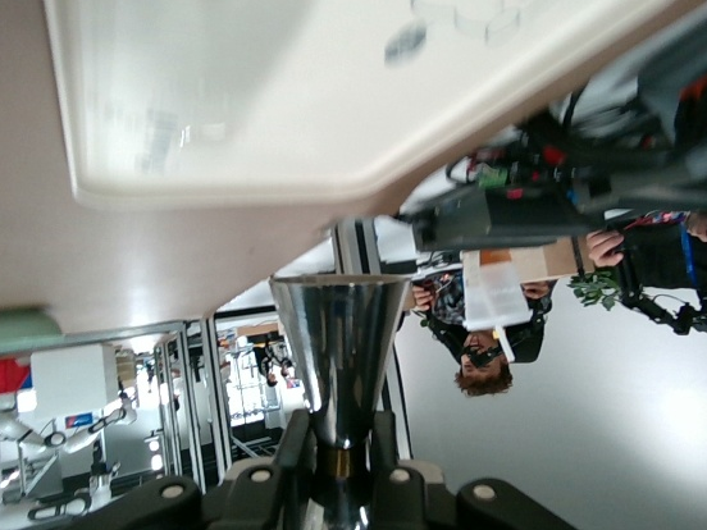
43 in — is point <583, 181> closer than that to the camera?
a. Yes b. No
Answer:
a.
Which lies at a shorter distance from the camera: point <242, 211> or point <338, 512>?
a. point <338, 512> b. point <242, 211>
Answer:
a.
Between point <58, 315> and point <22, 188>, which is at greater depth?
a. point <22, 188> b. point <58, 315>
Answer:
b.
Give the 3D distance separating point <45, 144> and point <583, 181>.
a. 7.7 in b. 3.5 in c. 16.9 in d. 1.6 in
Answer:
c.
